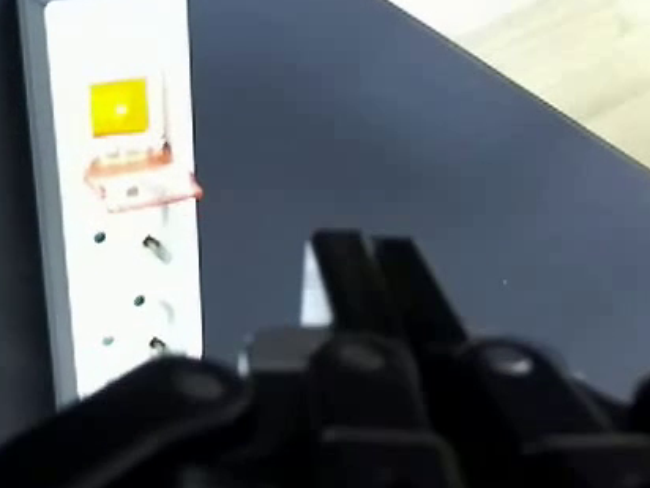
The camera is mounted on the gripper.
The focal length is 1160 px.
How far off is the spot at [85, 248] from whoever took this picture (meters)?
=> It's 0.394 m away.
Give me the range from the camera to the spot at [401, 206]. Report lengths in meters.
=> I'd say 0.502 m.
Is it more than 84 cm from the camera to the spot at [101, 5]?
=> Nope.
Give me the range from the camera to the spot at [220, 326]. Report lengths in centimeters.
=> Maybe 48.1 cm.
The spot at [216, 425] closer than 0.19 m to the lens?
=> Yep.
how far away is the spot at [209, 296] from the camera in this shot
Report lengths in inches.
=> It's about 18.6 in away.
